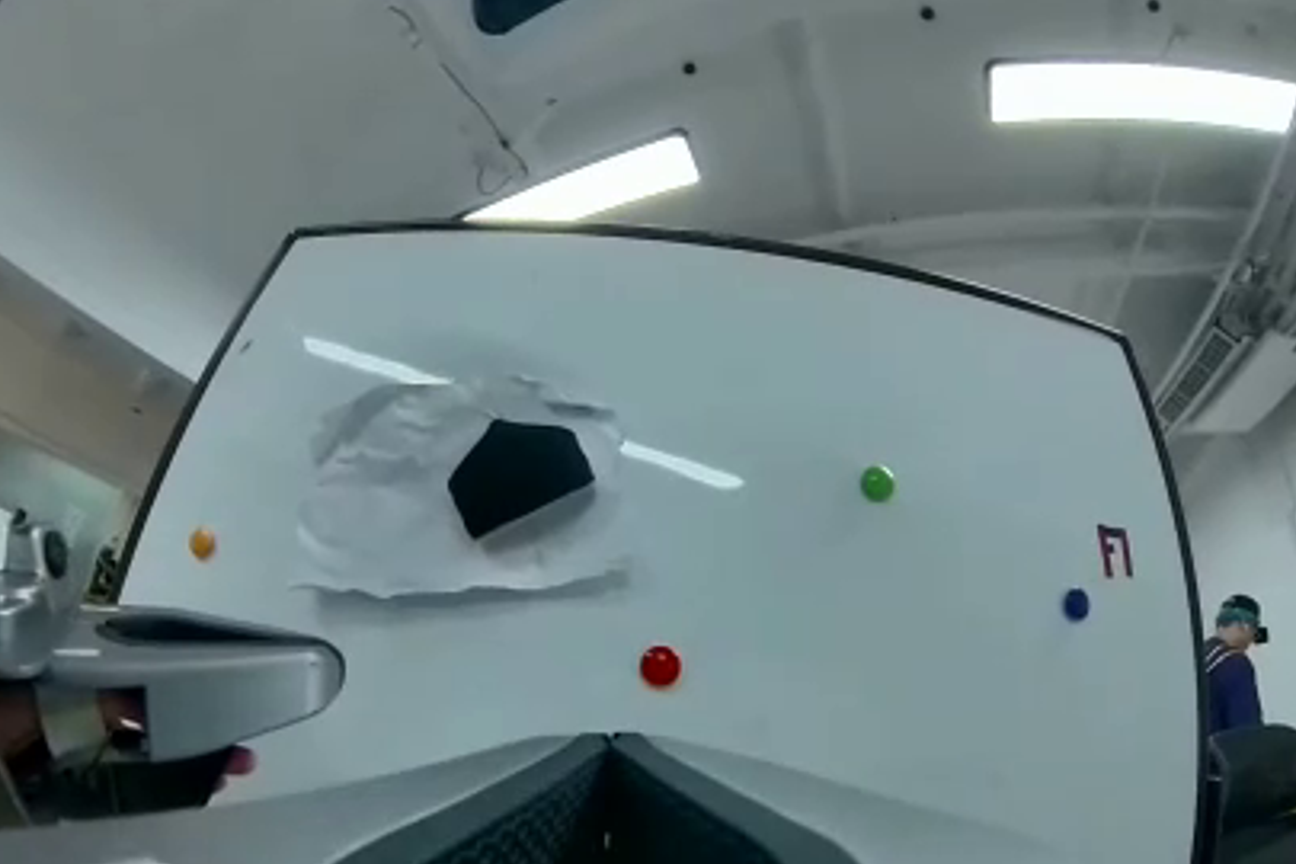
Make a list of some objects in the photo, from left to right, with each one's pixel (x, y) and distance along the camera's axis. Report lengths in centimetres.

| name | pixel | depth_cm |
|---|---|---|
| crumpled white paper | [376, 516] | 40.0 |
| black pentagon piece | [516, 472] | 37.4 |
| red object | [660, 667] | 35.1 |

